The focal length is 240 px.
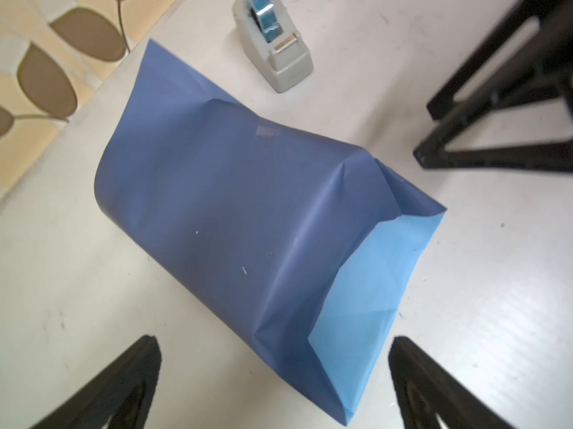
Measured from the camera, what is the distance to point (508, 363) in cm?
17.1

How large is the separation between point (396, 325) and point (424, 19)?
12.06 inches

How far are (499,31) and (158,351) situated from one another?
241 mm

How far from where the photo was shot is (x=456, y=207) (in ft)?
0.684

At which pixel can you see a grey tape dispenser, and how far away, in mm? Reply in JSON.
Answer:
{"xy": [273, 48], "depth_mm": 257}

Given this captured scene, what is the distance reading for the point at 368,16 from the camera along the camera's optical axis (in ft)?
0.976

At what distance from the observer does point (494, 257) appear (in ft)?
0.628

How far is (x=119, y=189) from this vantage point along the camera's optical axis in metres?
0.200

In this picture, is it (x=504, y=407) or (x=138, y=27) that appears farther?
(x=138, y=27)

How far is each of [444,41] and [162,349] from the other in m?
0.415

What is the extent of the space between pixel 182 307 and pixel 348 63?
0.313 metres

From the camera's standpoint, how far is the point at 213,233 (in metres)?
0.168

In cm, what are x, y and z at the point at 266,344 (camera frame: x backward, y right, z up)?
(-14.9, -1.3, -7.6)

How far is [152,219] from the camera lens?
0.185 meters

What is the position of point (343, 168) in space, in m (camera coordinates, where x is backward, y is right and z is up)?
(-0.163, 0.038, 0.029)

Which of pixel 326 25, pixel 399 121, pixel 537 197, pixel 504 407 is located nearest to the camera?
pixel 504 407

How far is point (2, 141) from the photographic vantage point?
366 millimetres

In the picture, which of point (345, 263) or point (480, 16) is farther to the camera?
point (480, 16)
